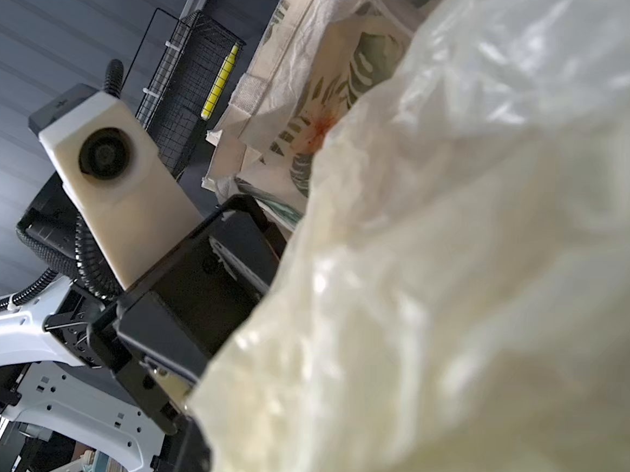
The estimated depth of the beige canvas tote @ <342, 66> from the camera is 21.6 cm.
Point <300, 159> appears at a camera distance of 22.6 cm.
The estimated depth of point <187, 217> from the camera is 16.7 cm.
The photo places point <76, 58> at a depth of 56.8 cm.
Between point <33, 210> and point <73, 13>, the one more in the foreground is point <33, 210>.
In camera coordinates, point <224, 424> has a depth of 7.8 cm.
